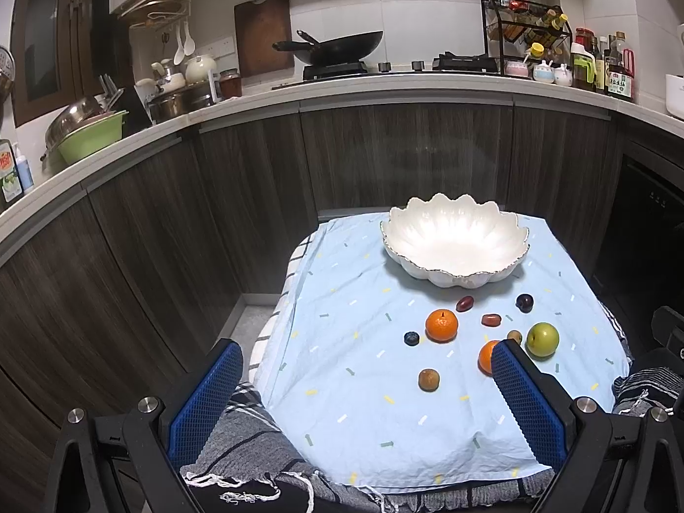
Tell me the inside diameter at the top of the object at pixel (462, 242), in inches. 11
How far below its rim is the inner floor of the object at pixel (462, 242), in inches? 2
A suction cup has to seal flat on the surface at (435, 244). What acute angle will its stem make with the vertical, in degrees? 5
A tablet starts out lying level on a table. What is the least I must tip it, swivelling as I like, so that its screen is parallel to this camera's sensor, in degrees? 56
